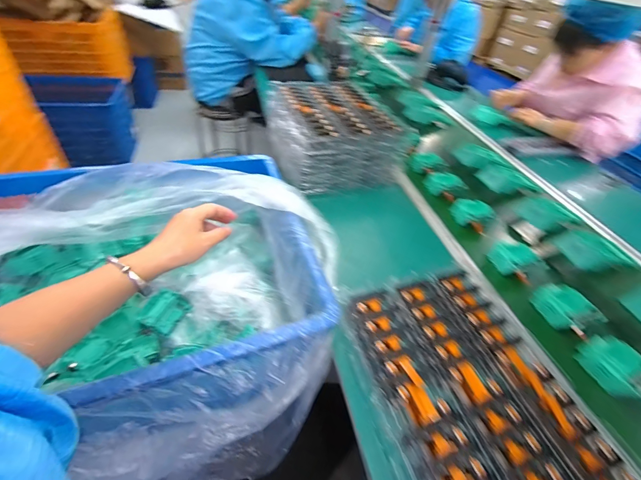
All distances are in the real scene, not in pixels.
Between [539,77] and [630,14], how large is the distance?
1.042ft

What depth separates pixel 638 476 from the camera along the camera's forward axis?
13.99 inches

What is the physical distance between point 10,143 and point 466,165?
146.8 centimetres

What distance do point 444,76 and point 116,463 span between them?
1942mm

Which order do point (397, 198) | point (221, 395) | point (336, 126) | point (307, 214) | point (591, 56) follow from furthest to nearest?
point (591, 56), point (397, 198), point (336, 126), point (307, 214), point (221, 395)

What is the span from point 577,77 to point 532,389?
3.998ft

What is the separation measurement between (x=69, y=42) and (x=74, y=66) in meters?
0.15

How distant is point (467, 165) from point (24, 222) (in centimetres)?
102.8

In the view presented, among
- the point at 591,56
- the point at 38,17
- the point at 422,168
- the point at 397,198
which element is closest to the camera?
the point at 397,198

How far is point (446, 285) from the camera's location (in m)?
0.53

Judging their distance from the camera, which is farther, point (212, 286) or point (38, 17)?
point (38, 17)

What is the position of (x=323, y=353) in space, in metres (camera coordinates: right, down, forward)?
(0.005, 0.177, 0.473)

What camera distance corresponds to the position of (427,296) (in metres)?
0.52

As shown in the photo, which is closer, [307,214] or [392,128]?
[307,214]

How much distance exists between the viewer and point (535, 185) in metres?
0.91

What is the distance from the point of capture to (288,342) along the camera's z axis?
1.355ft

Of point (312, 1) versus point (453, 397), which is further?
point (312, 1)

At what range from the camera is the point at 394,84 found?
1.42 meters

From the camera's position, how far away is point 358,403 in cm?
41.7

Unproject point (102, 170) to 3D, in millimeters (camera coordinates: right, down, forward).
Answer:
(-436, -141, 595)

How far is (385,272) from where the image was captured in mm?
821

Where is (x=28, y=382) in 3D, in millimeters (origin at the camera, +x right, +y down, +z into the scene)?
(-243, 118, 252)

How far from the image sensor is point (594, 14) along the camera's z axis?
91.9cm
